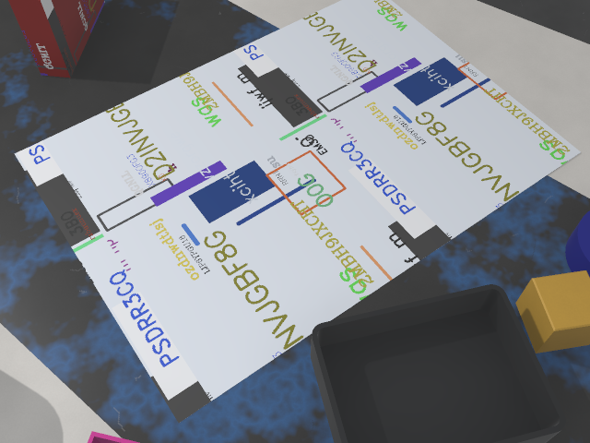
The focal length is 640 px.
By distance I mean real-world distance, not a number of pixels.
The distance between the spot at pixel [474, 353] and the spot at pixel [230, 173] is 0.18 m.
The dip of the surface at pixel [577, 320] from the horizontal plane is 1°.
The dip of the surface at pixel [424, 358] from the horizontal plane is 0°.
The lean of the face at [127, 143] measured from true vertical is 90°.
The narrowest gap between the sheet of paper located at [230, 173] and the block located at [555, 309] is 0.05 m.
